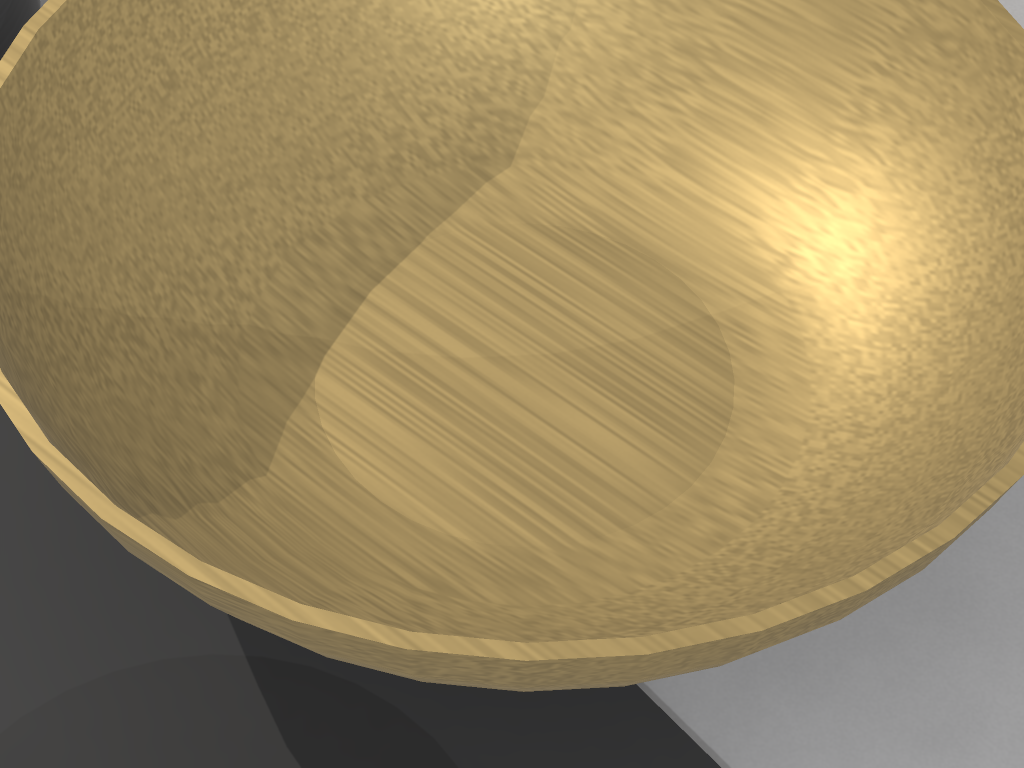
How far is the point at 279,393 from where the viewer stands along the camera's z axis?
0.396 metres

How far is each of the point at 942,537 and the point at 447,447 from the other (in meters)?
0.110

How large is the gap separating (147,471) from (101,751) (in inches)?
1.89

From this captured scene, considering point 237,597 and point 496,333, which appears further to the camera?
point 496,333

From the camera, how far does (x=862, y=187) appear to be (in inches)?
16.19

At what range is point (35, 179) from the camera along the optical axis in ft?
1.240

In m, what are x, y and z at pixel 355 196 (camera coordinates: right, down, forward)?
(-0.032, -0.038, 0.427)

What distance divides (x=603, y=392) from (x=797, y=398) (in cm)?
3.7

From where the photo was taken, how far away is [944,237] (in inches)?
15.54

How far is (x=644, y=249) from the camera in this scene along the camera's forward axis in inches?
16.66

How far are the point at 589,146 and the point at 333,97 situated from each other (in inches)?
2.11

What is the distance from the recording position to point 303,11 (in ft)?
1.392

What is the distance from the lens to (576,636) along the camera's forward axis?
353 millimetres

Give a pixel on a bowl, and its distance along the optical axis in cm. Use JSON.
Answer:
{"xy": [520, 312], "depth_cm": 41.2}

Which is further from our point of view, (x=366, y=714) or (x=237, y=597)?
(x=366, y=714)

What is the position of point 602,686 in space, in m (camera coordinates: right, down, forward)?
(0.014, 0.046, 0.320)

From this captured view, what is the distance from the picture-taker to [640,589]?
36.8 cm

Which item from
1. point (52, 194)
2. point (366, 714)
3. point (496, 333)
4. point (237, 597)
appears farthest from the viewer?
point (496, 333)
